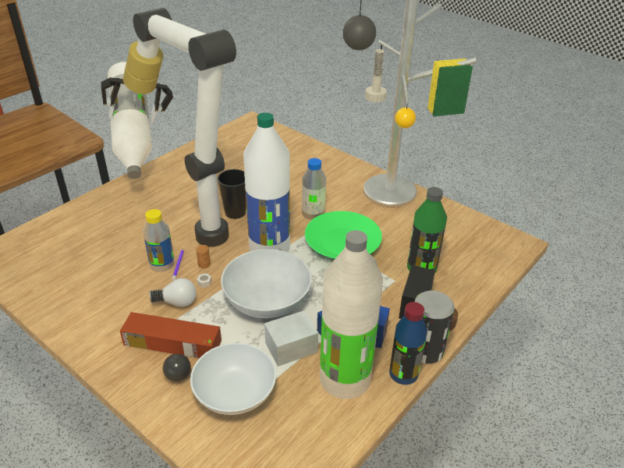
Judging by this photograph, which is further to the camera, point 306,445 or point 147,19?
point 147,19

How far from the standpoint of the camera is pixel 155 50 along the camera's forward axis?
127.7 cm

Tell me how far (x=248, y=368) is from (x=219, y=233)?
0.352 metres

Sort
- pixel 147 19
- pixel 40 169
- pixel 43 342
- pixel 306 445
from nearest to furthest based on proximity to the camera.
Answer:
pixel 306 445 → pixel 43 342 → pixel 147 19 → pixel 40 169

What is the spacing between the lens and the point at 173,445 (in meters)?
0.956

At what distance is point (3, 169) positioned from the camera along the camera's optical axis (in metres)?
1.904

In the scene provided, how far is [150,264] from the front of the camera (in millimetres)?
1259

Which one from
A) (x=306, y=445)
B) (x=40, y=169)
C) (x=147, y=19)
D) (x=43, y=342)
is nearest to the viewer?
(x=306, y=445)

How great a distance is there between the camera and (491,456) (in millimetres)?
1682

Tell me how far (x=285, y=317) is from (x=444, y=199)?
1.892ft

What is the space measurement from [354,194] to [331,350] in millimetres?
594

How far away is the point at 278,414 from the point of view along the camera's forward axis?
3.290 feet

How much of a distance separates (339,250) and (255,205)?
21.9 centimetres

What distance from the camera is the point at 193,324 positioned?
1.096m

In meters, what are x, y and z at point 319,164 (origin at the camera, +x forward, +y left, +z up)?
(1.334, -0.016, 0.149)

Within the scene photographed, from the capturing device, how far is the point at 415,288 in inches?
45.23

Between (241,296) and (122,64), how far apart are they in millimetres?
688

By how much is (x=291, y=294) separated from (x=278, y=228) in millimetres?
137

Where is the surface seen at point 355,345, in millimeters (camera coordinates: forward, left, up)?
(945, -66, -169)

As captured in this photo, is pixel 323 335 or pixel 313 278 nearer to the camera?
pixel 323 335

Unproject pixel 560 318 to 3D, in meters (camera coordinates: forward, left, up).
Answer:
(2.089, -0.837, -0.285)

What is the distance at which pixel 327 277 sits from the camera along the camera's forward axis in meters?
0.904
